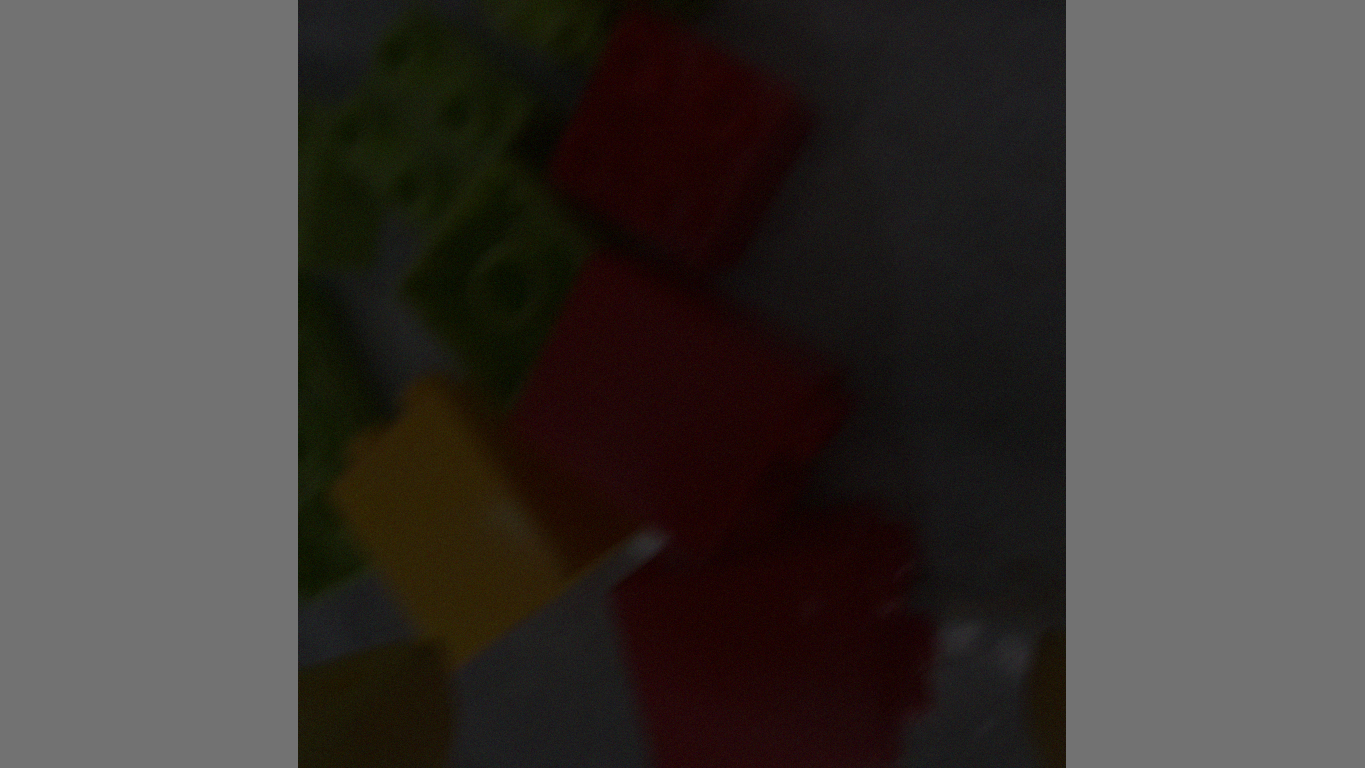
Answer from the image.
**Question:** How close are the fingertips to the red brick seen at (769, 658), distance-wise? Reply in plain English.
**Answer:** From the end effector fingertips to the red brick seen at (769, 658) it is 2.1cm.

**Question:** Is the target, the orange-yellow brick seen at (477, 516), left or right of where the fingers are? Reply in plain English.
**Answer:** From the hand's current position, the orange-yellow brick seen at (477, 516) is to the left.

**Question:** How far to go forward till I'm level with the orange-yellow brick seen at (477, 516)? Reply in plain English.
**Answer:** Along where the gripper points, the separation between its tips and the orange-yellow brick seen at (477, 516) is 3.5cm.

